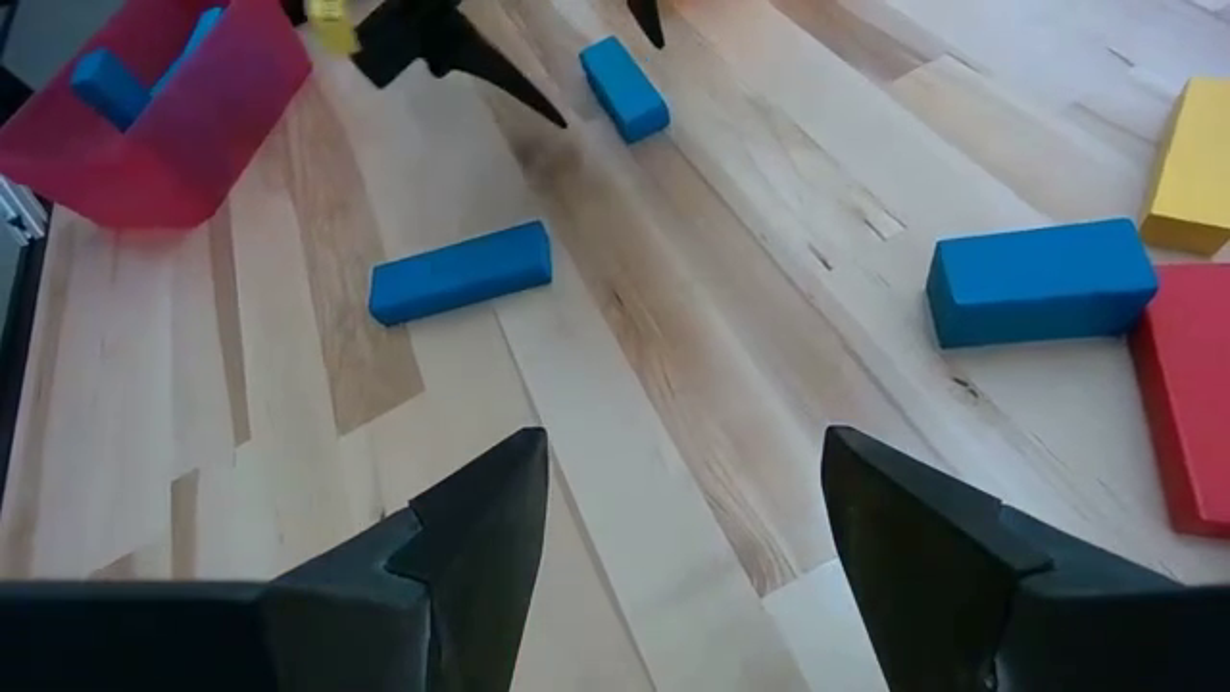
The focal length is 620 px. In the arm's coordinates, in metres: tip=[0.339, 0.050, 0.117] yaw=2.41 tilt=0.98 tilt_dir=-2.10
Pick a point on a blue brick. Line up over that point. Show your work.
Blue brick: pixel (1057, 281)
Spot straight below the gripper: (761, 599)
Gap right in the image ≈ 0.110 m
Gap up in the image ≈ 0.087 m
Image right, in the arm's axes = (cos(yaw), sin(yaw)) = (cos(2.41), sin(2.41)) = (-0.744, 0.668)
Image up, in the arm's axes = (-sin(yaw), cos(yaw)) = (-0.668, -0.744)
Move = gap right · image right + gap up · image up = 0.110 · (-0.744, 0.668) + 0.087 · (-0.668, -0.744) = (-0.140, 0.009) m
Target = tip + move = (0.339, 0.050) + (-0.140, 0.009) = (0.199, 0.059) m
Distance to move = √((-0.140)² + 0.009²) = 0.140 m
Already lined up (within 0.02 m)? 0.140 ≥ 0.02, so no
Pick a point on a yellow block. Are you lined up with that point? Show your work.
Yellow block: pixel (1184, 218)
Spot straight below the gripper: (761, 599)
Gap right in the image ≈ 0.164 m
Gap up in the image ≈ 0.115 m
Image right, in the arm's axes = (cos(yaw), sin(yaw)) = (cos(2.41), sin(2.41)) = (-0.744, 0.668)
Image up, in the arm's axes = (-sin(yaw), cos(yaw)) = (-0.668, -0.744)
Move = gap right · image right + gap up · image up = 0.164 · (-0.744, 0.668) + 0.115 · (-0.668, -0.744) = (-0.199, 0.024) m
Target = tip + move = (0.339, 0.050) + (-0.199, 0.024) = (0.140, 0.074) m
Distance to move = √((-0.199)² + 0.024²) = 0.200 m
Lined up (within 0.02 m)? 0.200 ≥ 0.02, so no
